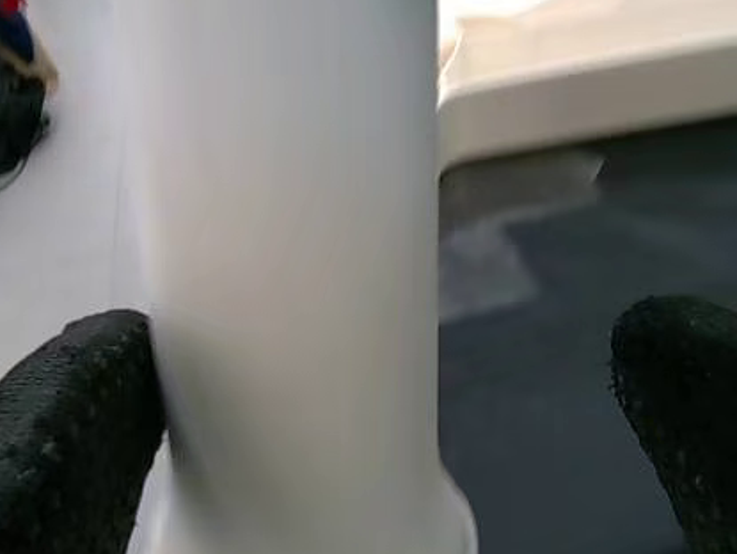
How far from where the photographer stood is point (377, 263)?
7.8 centimetres

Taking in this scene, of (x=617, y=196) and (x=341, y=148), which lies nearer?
(x=341, y=148)

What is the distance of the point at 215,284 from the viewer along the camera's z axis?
7.9cm

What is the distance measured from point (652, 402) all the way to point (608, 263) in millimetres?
170

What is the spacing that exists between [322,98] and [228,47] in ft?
0.034

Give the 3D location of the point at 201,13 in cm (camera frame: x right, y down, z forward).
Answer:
(-1.7, -2.6, 7.1)

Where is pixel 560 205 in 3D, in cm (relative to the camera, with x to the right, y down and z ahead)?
(7.4, -2.8, 28.2)

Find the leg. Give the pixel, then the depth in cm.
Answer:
[288,290], 7.7 cm

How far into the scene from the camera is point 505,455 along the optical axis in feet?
0.643

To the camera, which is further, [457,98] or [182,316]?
[457,98]

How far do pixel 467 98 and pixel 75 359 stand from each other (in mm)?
242

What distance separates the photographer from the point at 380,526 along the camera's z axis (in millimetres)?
90

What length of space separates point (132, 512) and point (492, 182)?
238 millimetres

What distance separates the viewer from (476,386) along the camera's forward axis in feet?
0.716

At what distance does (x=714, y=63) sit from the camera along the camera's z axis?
0.980 ft

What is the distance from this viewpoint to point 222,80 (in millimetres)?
71

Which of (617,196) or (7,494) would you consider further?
(617,196)

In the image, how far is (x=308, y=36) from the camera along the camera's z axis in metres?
0.069
